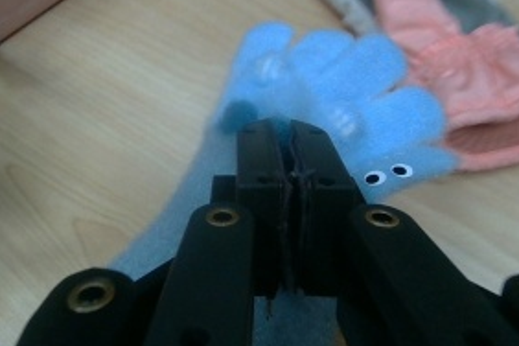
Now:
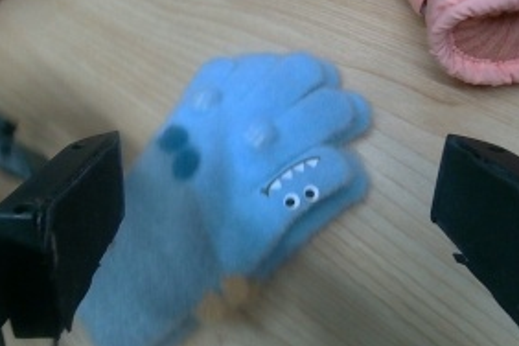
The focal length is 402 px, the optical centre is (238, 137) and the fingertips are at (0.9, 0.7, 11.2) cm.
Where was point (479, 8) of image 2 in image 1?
[473, 120]
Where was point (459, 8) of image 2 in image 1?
[459, 118]
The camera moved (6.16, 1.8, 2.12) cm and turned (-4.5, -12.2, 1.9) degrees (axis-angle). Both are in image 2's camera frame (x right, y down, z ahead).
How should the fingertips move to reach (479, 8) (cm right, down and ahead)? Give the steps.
Match in image 1: (473, 120)
Lens distortion: small
Without the rotation = (473, 120) rotated by (4.5, 12.2, -1.9) degrees = (608, 72)
Shift in x = 608 - 479 = 129 px
Pixels from centre = 608 - 238 = 370 px
Depth = (focal length · move right - pixels from centre · move ahead) / shift = (402 · 6.16 - 370 · 2.12) / 129 = (2476.32 - 784.4) / 129 = 1691.92 / 129 = 13.1 cm
Right of the camera = (x - centre x) · depth / focal length = (479 - 238) · 13.1 / 402 = 7.9 cm
Down from the camera = (y - centre y) · depth / focal length = (8 - 137) · 13.1 / 402 = -4.2 cm
Offset = (right, down, depth) - fingertips = (7.9, -4.2, 13.1) - (0.9, 0.7, 11.2) = (7.0, -4.9, 1.9) cm
Would closing now pinch that exact spot? no
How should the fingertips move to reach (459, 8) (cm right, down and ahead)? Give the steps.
Match in image 1: (459, 118)
Lens distortion: small
Without the rotation = (459, 118) rotated by (4.5, 12.2, -1.9) degrees = (589, 70)
Shift in x = 589 - 459 = 130 px
Pixels from centre = 589 - 238 = 351 px
Depth = (focal length · move right - pixels from centre · move ahead) / shift = (402 · 6.16 - 351 · 2.12) / 130 = (2476.32 - 744.12) / 130 = 1732.2 / 130 = 13.3 cm
Right of the camera = (x - centre x) · depth / focal length = (459 - 238) · 13.3 / 402 = 7.3 cm
Down from the camera = (y - centre y) · depth / focal length = (8 - 137) · 13.3 / 402 = -4.3 cm
Offset = (right, down, depth) - fingertips = (7.3, -4.3, 13.3) - (0.9, 0.7, 11.2) = (6.4, -5.0, 2.1) cm
Would closing now pinch that exact spot? no
